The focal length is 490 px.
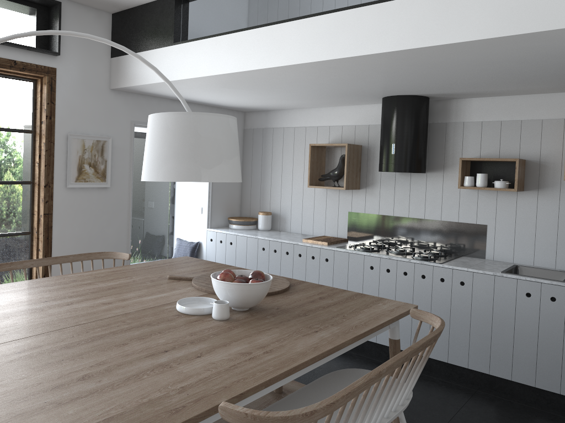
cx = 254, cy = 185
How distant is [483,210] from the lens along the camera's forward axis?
166 inches

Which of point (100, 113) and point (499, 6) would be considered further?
point (100, 113)

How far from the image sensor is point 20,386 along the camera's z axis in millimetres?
1528

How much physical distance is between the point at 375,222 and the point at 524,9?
2.82 m

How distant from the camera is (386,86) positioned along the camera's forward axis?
3.85 meters

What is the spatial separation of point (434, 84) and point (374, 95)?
0.70 metres

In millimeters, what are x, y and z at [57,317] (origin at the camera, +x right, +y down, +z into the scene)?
(-894, 603, 2221)

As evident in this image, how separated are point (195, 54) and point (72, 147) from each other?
1.40m

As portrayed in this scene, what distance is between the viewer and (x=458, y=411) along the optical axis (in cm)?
331

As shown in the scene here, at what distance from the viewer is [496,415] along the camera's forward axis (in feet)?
10.7

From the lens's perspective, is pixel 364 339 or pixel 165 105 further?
pixel 165 105

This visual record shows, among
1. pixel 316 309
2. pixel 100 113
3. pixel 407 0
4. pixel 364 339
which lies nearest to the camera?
pixel 364 339

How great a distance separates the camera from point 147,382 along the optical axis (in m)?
1.59

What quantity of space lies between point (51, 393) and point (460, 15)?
97.5 inches

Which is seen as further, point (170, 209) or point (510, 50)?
point (170, 209)

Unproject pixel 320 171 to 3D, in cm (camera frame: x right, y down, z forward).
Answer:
(71, -15, 518)

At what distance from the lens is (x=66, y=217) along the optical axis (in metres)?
4.27

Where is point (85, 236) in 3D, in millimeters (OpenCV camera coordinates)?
(-1531, 459, 4419)

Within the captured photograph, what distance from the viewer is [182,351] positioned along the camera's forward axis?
1.87m

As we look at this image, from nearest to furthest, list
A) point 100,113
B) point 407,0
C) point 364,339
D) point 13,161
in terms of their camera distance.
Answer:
1. point 364,339
2. point 407,0
3. point 13,161
4. point 100,113

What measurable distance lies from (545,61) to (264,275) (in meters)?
2.06

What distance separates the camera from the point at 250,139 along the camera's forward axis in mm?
5926

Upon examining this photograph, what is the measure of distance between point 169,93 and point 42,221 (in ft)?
5.34
